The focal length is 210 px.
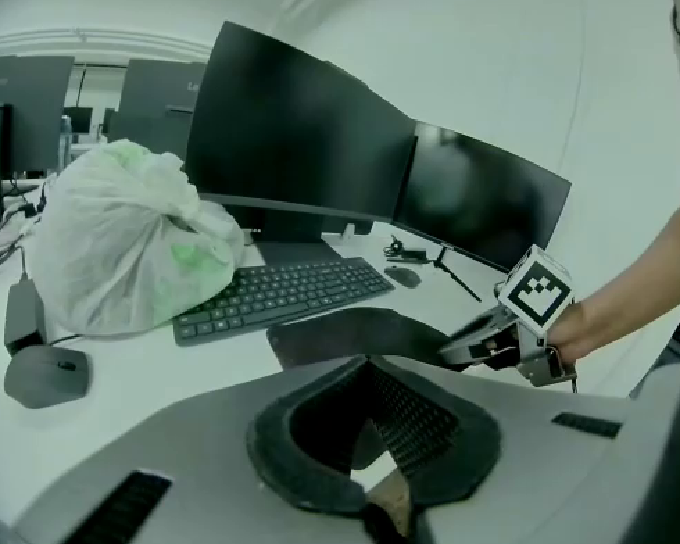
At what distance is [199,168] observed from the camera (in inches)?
11.95

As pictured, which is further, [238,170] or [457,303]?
[457,303]

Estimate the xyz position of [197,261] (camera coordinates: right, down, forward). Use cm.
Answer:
(-18.1, -1.0, 24.4)

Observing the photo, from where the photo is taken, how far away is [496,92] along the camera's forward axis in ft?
1.716

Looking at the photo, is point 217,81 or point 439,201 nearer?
point 217,81

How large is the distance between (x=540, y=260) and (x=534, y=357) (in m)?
0.112

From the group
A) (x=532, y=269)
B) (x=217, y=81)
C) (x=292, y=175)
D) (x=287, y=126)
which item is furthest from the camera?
(x=292, y=175)

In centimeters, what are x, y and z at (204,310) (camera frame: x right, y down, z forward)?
(-18.7, 5.5, 26.8)

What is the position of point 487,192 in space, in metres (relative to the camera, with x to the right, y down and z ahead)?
(0.457, -0.245, 0.526)

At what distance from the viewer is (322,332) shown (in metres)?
0.320

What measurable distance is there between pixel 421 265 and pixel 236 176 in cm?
61.4

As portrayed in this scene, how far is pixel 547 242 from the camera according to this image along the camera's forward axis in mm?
472

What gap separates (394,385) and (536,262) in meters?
0.209

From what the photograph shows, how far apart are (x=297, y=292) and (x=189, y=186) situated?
0.750ft

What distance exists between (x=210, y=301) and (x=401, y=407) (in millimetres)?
295

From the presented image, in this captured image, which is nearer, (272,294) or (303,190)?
(272,294)

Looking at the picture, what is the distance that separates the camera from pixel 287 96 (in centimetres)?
31.5

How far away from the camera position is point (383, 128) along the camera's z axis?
460 mm

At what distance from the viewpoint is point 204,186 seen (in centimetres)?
32.3

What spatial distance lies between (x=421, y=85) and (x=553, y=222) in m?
0.920

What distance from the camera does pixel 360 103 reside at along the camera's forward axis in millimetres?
393

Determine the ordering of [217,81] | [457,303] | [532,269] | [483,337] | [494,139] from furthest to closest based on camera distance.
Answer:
1. [494,139]
2. [457,303]
3. [217,81]
4. [483,337]
5. [532,269]

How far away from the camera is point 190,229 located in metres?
0.245
